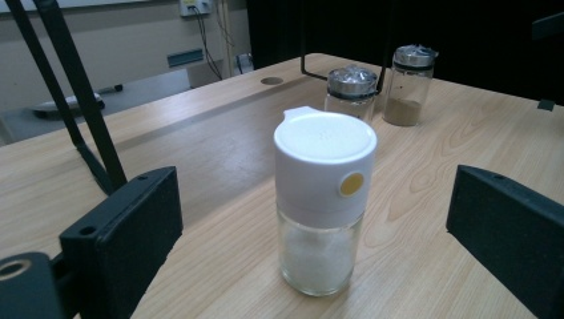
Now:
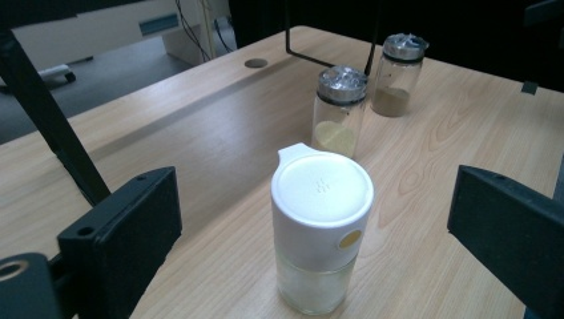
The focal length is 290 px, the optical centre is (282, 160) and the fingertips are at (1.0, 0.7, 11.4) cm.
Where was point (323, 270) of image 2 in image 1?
[324, 225]
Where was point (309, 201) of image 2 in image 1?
[310, 144]
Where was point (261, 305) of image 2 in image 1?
[261, 285]
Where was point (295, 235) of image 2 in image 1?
[295, 175]
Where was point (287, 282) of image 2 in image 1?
[288, 251]
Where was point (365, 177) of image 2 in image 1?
[367, 132]
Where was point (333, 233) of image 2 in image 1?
[332, 170]
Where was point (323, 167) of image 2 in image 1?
[327, 122]
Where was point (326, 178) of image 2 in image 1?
[329, 130]
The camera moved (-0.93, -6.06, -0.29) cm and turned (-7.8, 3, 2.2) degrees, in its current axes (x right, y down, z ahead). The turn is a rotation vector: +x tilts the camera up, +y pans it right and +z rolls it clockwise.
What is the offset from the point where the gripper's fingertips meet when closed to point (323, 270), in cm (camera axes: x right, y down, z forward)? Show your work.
Same point in image 1: (324, 225)
Lens distortion: small
Without the rotation = (324, 225) rotated by (7.8, -3, -2.2) degrees = (310, 183)
Parallax in y = 183 - 270 = -87 px
Pixels from centre = 183 - 160 = 23 px
Depth = (focal length * move down - pixels from centre * move ahead) / parallax = (290 * (-6.06) - 23 * (-0.29)) / (-87) = (-1757.4 - (-6.67)) / (-87) = -1750.73 / (-87) = 20.1 cm
Right of the camera = (x - centre x) * depth / focal length = (323 - 282) * 20.1 / 290 = 2.8 cm
Down from the camera = (y - centre y) * depth / focal length = (270 - 160) * 20.1 / 290 = 7.6 cm
From the fingertips = (right, down, depth) - fingertips = (2.8, 7.6, 20.1) - (1.0, 0.7, 11.4) = (1.8, 6.9, 8.7) cm
Between the fingers? no
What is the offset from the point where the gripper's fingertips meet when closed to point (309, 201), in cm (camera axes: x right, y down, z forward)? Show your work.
Same point in image 1: (310, 144)
Lens distortion: small
Without the rotation = (310, 144) rotated by (7.8, -3, -2.2) degrees = (294, 103)
Parallax in y = 103 - 201 = -98 px
Pixels from centre = 103 - 160 = -57 px
Depth = (focal length * move down - pixels from centre * move ahead) / parallax = (290 * (-6.06) - (-57) * (-0.29)) / (-98) = (-1757.4 - 16.53) / (-98) = -1773.93 / (-98) = 18.1 cm
Right of the camera = (x - centre x) * depth / focal length = (309 - 282) * 18.1 / 290 = 1.7 cm
Down from the camera = (y - centre y) * depth / focal length = (201 - 160) * 18.1 / 290 = 2.6 cm
From the fingertips = (right, down, depth) - fingertips = (1.7, 2.6, 18.1) - (1.0, 0.7, 11.4) = (0.7, 1.9, 6.7) cm
Between the fingers? no
